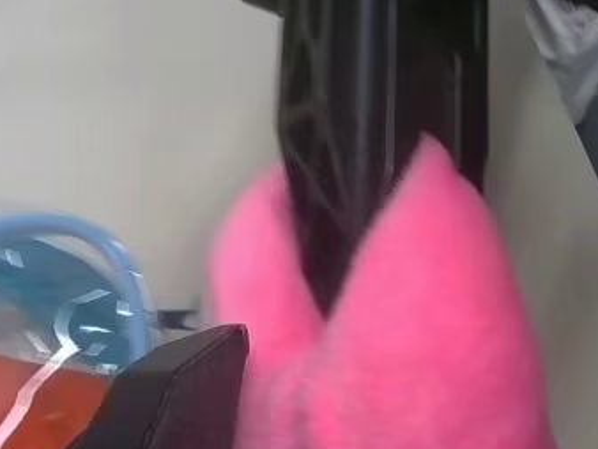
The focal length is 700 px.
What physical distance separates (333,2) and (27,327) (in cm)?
10.7

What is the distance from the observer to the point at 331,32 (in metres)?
0.119

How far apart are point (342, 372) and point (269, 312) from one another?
0.022m

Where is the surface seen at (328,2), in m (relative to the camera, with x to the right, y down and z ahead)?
(0.005, -0.037, 0.120)

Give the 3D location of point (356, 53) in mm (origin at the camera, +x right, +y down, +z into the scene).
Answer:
(10, -28, 117)

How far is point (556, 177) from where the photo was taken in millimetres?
224

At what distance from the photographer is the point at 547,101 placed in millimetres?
245

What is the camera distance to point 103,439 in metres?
0.067

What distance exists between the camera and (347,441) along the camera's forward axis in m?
0.083

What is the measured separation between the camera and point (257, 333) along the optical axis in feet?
0.334

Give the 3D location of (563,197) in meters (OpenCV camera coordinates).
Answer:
(0.085, -0.009, 0.219)

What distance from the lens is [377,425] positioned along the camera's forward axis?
0.083 meters

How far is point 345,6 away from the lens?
119 mm

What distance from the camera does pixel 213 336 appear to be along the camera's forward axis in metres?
0.085
